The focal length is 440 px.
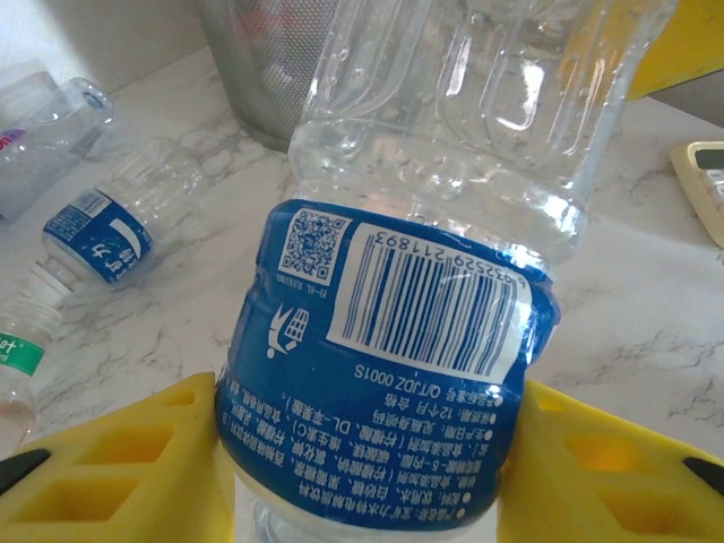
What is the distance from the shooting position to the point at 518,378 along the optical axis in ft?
0.243

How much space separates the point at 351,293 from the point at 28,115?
544 millimetres

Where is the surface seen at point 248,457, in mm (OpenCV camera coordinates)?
(-18, 30, 71)

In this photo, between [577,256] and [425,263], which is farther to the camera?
[577,256]

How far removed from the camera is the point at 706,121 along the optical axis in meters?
0.472

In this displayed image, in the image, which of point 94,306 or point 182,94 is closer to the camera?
point 94,306

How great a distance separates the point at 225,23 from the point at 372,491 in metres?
0.381

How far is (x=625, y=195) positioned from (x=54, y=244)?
0.481 m

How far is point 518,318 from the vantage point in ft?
0.230

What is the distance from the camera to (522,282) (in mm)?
71

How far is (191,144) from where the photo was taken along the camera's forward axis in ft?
1.501

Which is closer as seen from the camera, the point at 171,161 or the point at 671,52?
the point at 671,52

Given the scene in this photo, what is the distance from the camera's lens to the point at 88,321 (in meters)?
0.344

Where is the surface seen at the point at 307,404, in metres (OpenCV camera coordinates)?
(-0.008, 0.021, 0.067)

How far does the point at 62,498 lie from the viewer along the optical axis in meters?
0.060

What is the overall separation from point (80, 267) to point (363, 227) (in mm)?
326

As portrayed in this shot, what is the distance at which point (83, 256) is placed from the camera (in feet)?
1.036
